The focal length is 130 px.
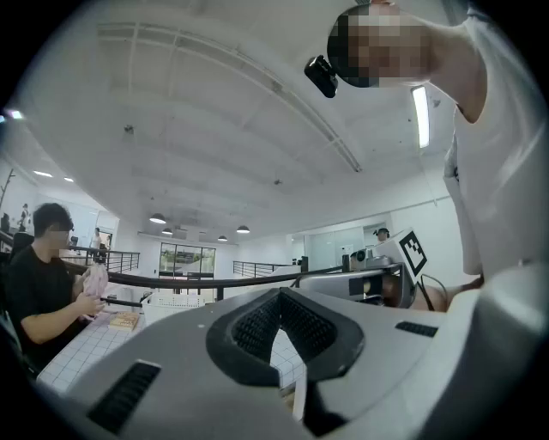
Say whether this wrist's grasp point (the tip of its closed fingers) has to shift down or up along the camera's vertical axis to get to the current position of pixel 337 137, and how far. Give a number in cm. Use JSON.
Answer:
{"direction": "up", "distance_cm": 155.9}

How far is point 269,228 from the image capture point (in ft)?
17.322

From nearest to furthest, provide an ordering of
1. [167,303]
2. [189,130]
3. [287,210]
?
[167,303] < [189,130] < [287,210]

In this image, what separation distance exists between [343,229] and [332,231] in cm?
47.8

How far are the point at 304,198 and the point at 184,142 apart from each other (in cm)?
367.8

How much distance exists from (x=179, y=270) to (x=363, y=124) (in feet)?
30.300

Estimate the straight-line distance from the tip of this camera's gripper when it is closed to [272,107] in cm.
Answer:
255.2

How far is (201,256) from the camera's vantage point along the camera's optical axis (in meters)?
6.596

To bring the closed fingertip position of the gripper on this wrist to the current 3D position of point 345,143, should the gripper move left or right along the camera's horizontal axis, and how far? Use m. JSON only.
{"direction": "right", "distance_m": 1.310}

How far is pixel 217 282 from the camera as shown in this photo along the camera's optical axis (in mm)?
1055

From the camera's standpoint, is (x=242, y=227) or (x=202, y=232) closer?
(x=242, y=227)

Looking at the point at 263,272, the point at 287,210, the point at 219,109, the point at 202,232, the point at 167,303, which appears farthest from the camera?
the point at 202,232

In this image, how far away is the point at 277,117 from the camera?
1.947 metres

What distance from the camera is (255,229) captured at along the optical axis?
19.842ft

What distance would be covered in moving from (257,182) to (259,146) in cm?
150.4

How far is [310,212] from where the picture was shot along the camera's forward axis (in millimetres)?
3922

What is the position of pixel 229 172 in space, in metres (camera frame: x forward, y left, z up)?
(3.495, 1.341, 1.404)

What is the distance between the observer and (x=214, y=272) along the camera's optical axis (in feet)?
21.010

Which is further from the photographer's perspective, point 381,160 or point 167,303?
point 381,160

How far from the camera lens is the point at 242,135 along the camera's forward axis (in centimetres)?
231.0

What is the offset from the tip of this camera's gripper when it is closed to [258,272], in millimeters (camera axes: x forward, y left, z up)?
(5553, 806, -2301)

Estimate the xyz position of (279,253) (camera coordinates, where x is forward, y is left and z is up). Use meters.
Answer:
(5.033, -0.120, -1.259)

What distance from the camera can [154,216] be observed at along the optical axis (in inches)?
114.11

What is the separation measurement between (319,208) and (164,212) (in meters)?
6.756

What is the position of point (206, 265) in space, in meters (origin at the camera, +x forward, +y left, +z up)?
(6.595, 3.916, -2.468)

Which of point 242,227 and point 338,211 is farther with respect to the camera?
point 242,227

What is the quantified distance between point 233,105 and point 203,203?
4.161 m
